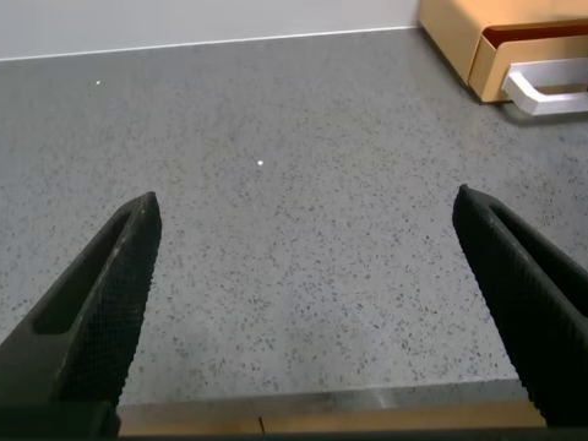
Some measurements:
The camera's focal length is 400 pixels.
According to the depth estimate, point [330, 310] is 0.292 m from the camera.
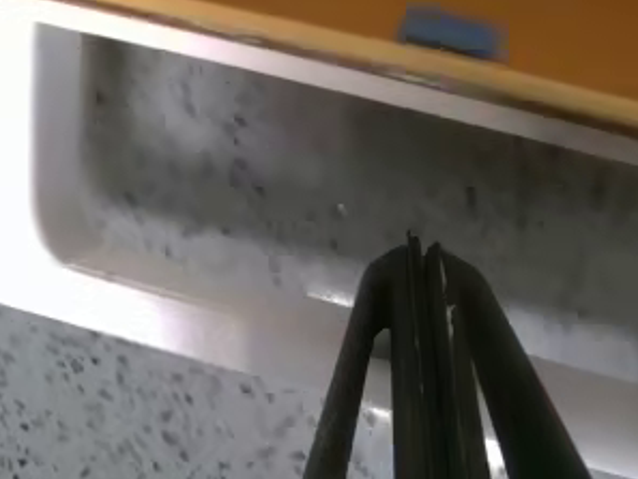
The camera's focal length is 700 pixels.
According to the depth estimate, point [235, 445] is 0.173 m from the camera.
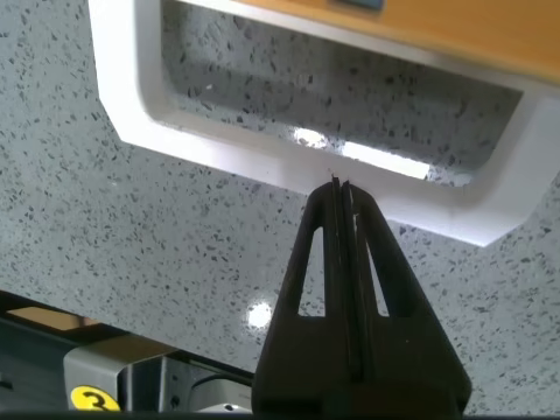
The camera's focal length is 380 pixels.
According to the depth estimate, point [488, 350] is 0.190 m from the camera.
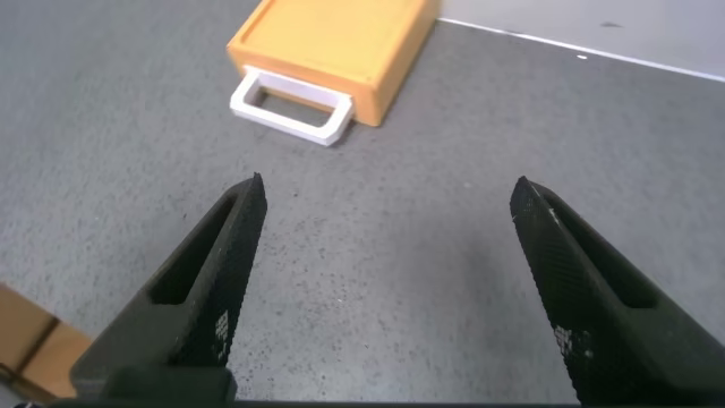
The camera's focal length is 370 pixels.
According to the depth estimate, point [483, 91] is 0.459 m from the camera.
